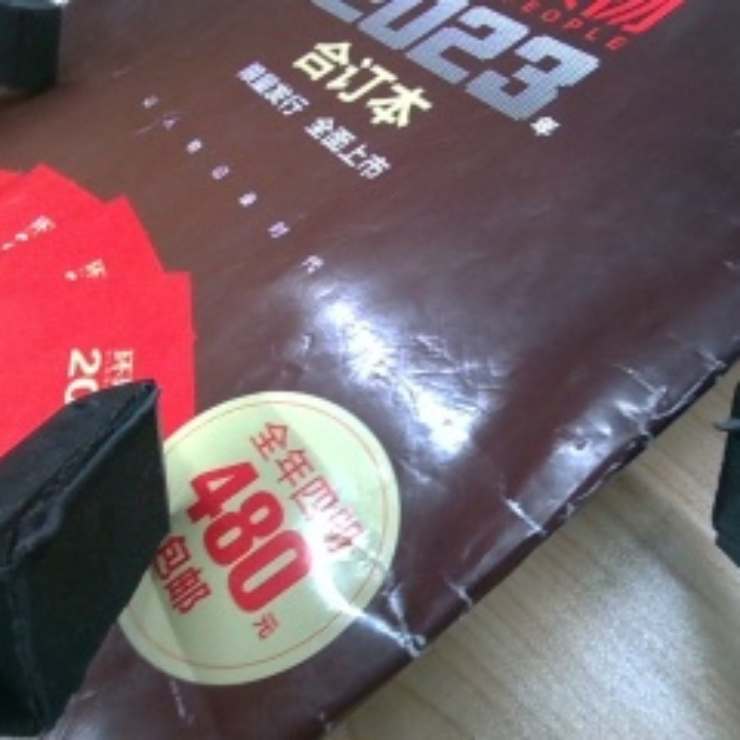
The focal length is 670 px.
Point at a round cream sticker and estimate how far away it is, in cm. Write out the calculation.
Location: (263, 578)
Edges: (233, 684), (304, 397)
Size in pixels = sqrt((304 - 233)**2 + (684 - 397)**2) = 296 px
Physical size ~ 4.2 cm
Distance = focal length * physical size / size in pixels = 670 * 4.2 / 296 = 9.5 cm
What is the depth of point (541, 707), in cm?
11.3
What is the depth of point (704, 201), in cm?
10.9
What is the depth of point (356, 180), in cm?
13.2
